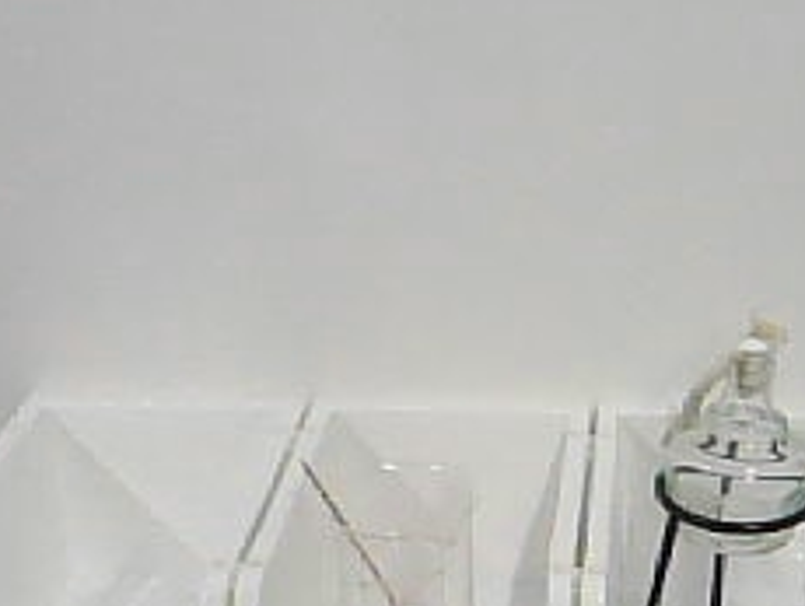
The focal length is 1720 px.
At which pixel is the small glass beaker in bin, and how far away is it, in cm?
(411, 530), 96.4 cm
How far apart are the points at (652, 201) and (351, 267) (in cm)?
16.5
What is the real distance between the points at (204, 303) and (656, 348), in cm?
24.5
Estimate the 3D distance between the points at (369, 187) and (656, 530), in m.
0.248
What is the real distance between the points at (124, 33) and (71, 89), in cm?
4.3
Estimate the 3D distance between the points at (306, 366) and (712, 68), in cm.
27.4
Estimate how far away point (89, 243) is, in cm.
91.9
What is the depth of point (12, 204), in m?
0.914
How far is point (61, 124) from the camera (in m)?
0.897
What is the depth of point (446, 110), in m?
0.884
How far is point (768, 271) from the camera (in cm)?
91.5
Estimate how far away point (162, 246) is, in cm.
91.7
